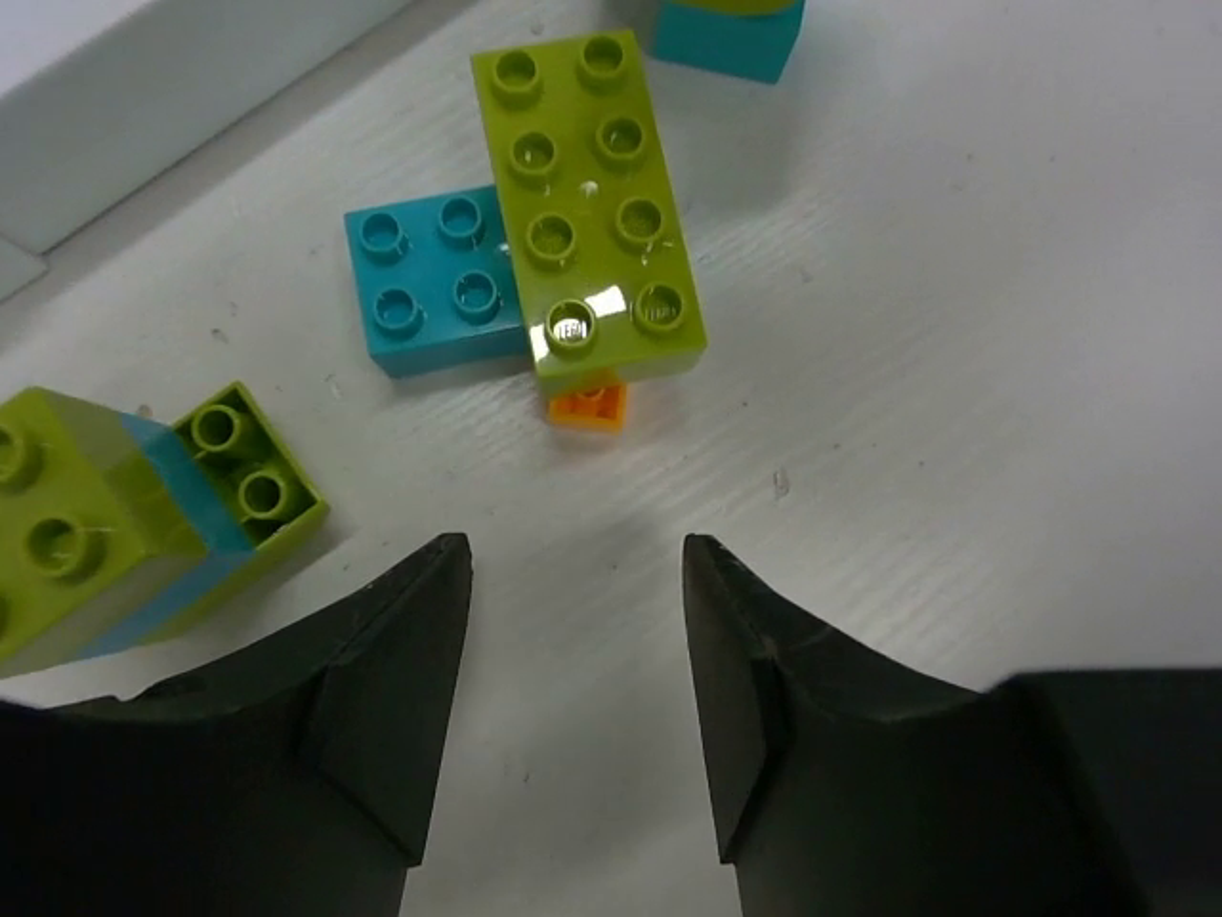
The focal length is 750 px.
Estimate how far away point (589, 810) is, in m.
0.16
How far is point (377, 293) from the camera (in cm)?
15.1
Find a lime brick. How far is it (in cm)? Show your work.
Pixel: (575, 144)
Opposite edges: (554, 42), (626, 380)
Apparent size = sqrt((626 - 554)**2 + (380 - 42)**2) = 346 px
Real size ~ 6.4 cm
Depth = focal length * real size / apparent size = 750 * 6.4 / 346 = 13.9 cm
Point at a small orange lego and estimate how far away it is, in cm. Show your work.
Pixel: (600, 409)
Opposite edges: (548, 408), (625, 408)
Apparent size = 625 - 548 = 77 px
Real size ~ 1.6 cm
Depth = focal length * real size / apparent size = 750 * 1.6 / 77 = 15.6 cm
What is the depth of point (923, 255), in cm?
17.9
